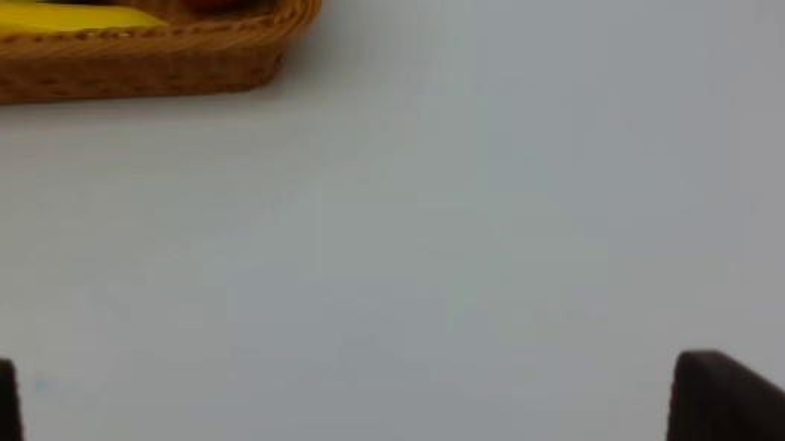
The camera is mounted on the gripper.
gripper tip distance to the tan basket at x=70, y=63 - 41.5 cm
